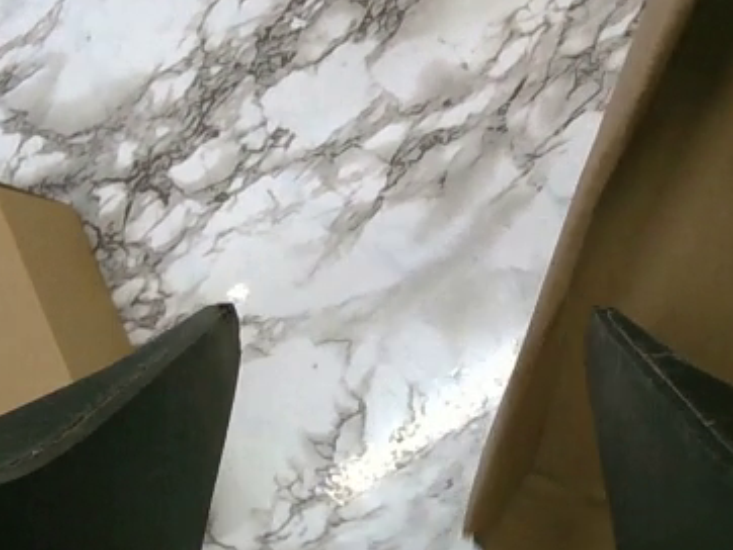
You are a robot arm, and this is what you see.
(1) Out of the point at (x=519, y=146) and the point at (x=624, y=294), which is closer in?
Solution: point at (x=624, y=294)
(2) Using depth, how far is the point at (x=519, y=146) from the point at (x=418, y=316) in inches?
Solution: 3.4
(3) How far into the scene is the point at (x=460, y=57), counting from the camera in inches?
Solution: 14.0
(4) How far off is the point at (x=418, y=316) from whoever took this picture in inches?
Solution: 13.8
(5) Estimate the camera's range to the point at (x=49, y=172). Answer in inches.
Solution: 17.1
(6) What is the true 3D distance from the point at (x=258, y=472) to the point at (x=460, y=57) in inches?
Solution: 8.3
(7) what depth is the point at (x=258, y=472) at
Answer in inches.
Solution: 14.6
